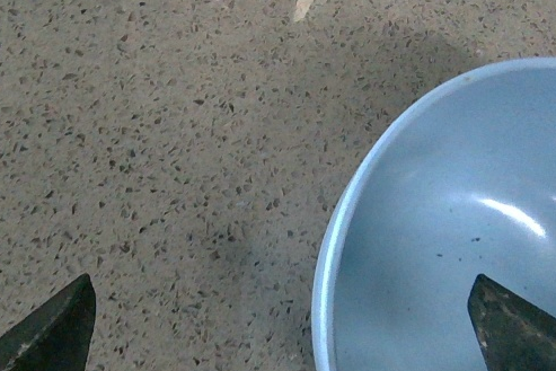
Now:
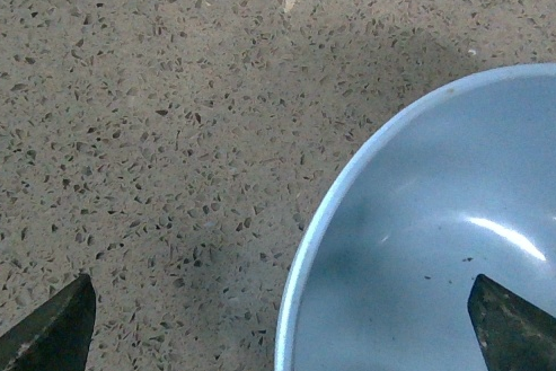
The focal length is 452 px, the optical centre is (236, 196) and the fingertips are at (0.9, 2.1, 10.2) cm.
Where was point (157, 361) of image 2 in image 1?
[194, 326]
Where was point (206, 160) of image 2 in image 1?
[239, 146]
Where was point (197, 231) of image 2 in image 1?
[231, 210]
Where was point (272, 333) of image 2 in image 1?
[299, 303]
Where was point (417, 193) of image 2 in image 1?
[431, 177]
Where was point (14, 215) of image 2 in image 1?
[65, 192]
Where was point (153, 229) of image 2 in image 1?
[191, 207]
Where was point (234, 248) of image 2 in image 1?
[264, 225]
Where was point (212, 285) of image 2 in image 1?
[244, 259]
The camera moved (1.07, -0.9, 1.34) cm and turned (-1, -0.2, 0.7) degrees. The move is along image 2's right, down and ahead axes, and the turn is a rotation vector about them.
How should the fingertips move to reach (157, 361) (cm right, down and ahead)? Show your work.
In image 1: (194, 326)
Lens distortion: small
Without the rotation = (194, 326) rotated by (1, 0.2, -0.7) degrees = (197, 318)
Disparity in y = 318 - 361 = -43 px
Pixels from centre = 318 - 196 = 122 px
Depth = (focal length * move down - pixels from centre * move ahead) / disparity = (452 * (-0.9) - 122 * 1.34) / (-43) = (-406.8 - 163.48) / (-43) = -570.28 / (-43) = 13.3 cm
Right of the camera = (x - centre x) * depth / focal length = (157 - 236) * 13.3 / 452 = -2.3 cm
Down from the camera = (y - centre y) * depth / focal length = (361 - 196) * 13.3 / 452 = 4.9 cm
From the fingertips = (right, down, depth) - fingertips = (-2.3, 4.9, 13.3) - (0.9, 2.1, 10.2) = (-3.2, 2.8, 3.1) cm
Between the fingers? no
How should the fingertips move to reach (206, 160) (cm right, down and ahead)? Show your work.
In image 1: (239, 146)
Lens distortion: small
Without the rotation = (239, 146) rotated by (1, 0.2, -0.7) degrees = (240, 138)
Disparity in x = 240 - 206 = 34 px
Pixels from centre = 240 - 236 = 4 px
Depth = (focal length * move right - pixels from centre * move ahead) / disparity = (452 * 1.07 - 4 * 1.34) / 34 = (483.64 - 5.36) / 34 = 478.28 / 34 = 14.1 cm
Right of the camera = (x - centre x) * depth / focal length = (206 - 236) * 14.1 / 452 = -0.9 cm
Down from the camera = (y - centre y) * depth / focal length = (160 - 196) * 14.1 / 452 = -1.1 cm
From the fingertips = (right, down, depth) - fingertips = (-0.9, -1.1, 14.1) - (0.9, 2.1, 10.2) = (-1.8, -3.2, 3.9) cm
Between the fingers? no
